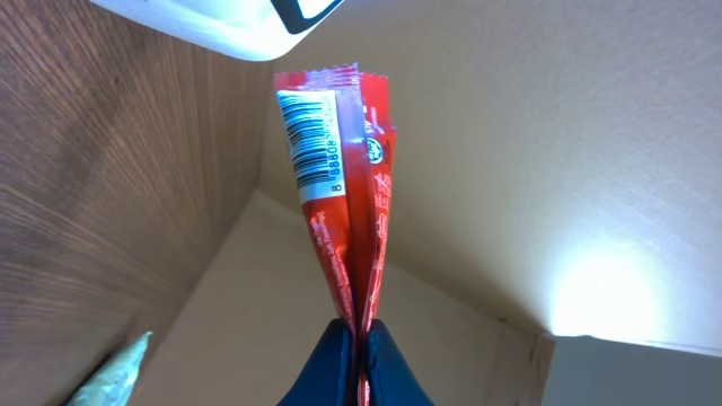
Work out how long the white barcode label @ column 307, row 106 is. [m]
0.03 meters
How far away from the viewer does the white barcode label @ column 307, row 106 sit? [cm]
9 centimeters
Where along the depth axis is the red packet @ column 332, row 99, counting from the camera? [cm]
9 centimeters
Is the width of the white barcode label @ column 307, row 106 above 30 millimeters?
Nope
